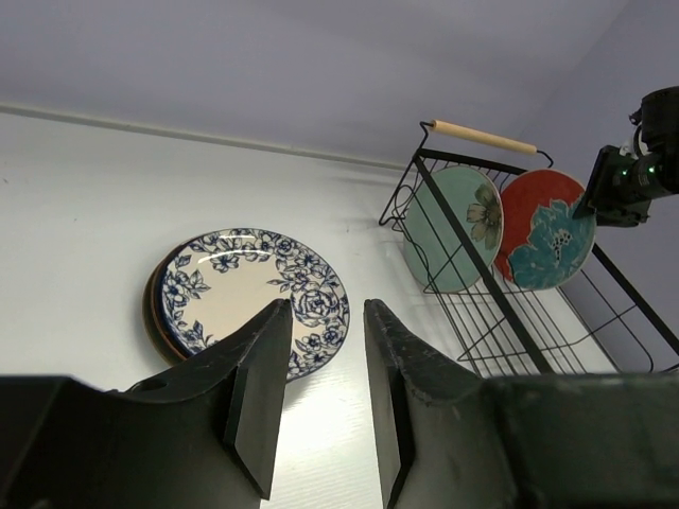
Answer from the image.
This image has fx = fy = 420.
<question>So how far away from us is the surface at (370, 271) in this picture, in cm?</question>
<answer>I'd estimate 64.2 cm.</answer>
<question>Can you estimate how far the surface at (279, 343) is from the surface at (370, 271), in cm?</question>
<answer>Around 51.9 cm, point to point.</answer>
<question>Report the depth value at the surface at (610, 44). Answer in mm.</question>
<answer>It's about 817 mm away.</answer>
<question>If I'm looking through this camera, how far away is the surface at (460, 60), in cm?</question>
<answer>Depth: 78.0 cm.</answer>
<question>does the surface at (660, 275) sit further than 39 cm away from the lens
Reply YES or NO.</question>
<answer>YES</answer>
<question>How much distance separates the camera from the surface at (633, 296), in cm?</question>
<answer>63.5 cm.</answer>
